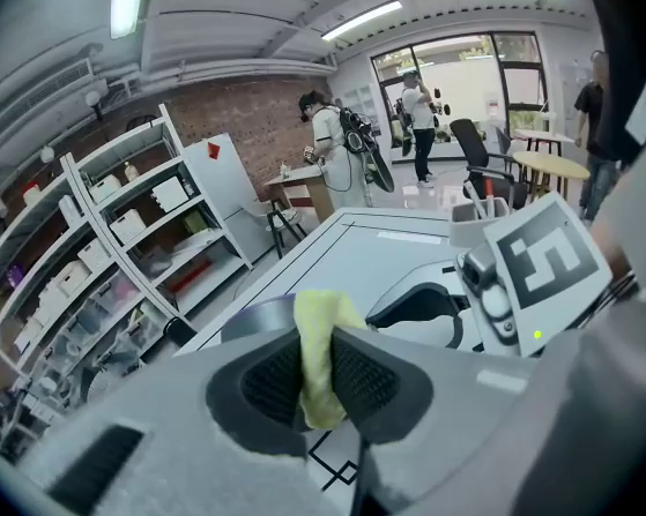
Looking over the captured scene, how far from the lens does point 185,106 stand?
4.535 ft

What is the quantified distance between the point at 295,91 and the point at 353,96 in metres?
1.375

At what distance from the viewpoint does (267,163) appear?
8.402ft

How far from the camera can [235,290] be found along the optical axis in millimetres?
1782

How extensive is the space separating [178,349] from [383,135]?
5011mm

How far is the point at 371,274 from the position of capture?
38.7cm

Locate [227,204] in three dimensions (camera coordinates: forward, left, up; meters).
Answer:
(1.672, 1.037, 0.562)

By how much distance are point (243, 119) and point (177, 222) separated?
183.4 cm

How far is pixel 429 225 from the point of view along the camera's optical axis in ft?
1.442

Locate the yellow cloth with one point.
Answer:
(317, 342)

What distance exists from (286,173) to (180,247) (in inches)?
62.44

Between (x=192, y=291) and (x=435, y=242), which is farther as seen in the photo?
(x=192, y=291)

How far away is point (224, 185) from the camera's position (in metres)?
1.602

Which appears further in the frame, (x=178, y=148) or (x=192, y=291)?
(x=192, y=291)

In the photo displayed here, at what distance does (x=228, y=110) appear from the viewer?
5.971 ft

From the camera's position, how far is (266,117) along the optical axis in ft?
7.574

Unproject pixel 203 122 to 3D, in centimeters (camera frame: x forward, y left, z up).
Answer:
(164.8, 161.4, 180.4)

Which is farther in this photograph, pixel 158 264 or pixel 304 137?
pixel 304 137
